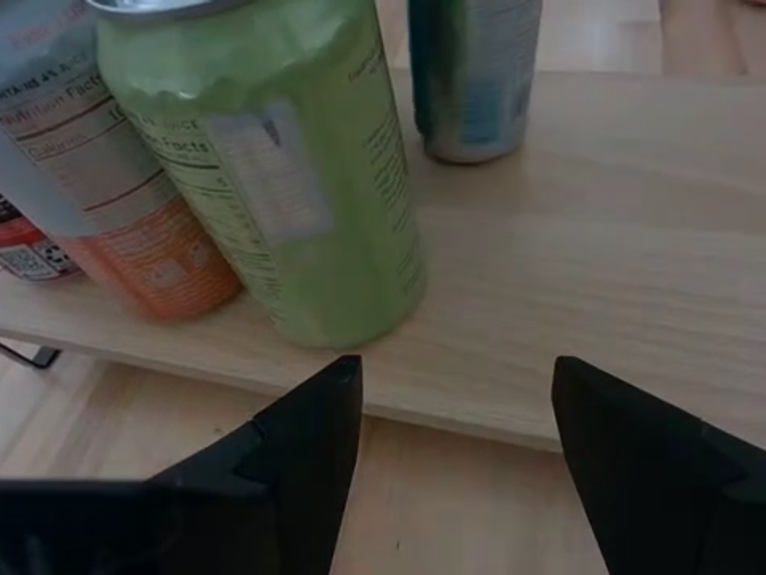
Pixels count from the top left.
How much distance separates the camera from the pale can @ (43, 144)?
Answer: 0.13 m.
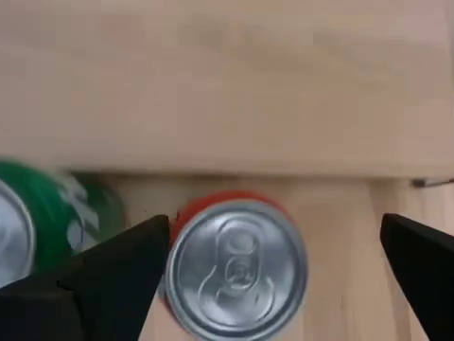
How much distance separates the camera from the red can @ (235, 265)?
Answer: 0.12 m.
